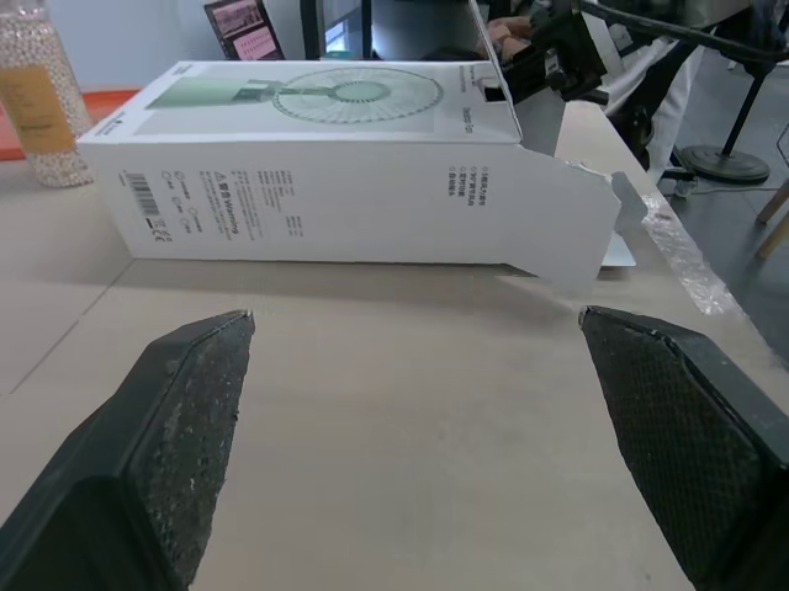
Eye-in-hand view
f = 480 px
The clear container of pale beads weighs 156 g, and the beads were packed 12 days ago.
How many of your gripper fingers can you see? Two
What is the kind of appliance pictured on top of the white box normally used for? Blowing air to cool people
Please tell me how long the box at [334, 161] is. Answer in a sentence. That's around 281 mm.
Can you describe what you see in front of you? A long white cardboard box with a green fan pictured on top lies on a pale tabletop, its right end torn open. A clear container of small pale beads with an orange label stands to the left, and two dark gripper fingers are in the foreground. Behind the table there is some black equipment, part of a person and a grey floor.
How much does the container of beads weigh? The container of beads weighs 156 g.
